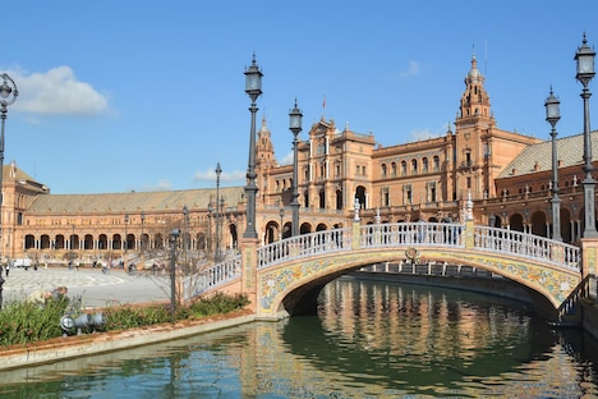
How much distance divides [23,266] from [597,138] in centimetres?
6042

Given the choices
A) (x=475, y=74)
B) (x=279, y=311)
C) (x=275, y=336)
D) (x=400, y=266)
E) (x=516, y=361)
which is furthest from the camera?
(x=475, y=74)

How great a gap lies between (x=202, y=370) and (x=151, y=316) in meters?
4.16

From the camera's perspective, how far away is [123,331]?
1653 cm

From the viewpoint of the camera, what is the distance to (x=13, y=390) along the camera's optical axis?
12.0m

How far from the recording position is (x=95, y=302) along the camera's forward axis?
23.6 metres

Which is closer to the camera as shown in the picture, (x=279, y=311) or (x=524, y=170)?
(x=279, y=311)

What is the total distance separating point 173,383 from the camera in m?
13.2

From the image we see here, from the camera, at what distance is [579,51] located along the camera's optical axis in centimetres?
1925

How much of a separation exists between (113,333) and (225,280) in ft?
24.0

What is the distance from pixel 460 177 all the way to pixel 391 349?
60.9m

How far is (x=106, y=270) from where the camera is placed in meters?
53.7

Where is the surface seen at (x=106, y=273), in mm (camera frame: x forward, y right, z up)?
(52725, -15729, -6016)

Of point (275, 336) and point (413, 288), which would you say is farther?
point (413, 288)

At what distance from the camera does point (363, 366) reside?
1575 cm

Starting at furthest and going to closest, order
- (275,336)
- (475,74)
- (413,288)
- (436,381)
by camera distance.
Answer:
(475,74) → (413,288) → (275,336) → (436,381)

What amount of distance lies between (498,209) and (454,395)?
5892 centimetres

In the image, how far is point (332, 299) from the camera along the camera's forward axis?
35.0 metres

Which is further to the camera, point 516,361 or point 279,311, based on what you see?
point 279,311

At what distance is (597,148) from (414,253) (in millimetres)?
48090

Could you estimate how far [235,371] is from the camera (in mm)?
14517

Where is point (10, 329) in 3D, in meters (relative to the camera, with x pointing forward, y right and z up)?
(13.99, -6.28, -2.83)

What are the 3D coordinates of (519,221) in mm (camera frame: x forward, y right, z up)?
(69570, 23446, -2397)
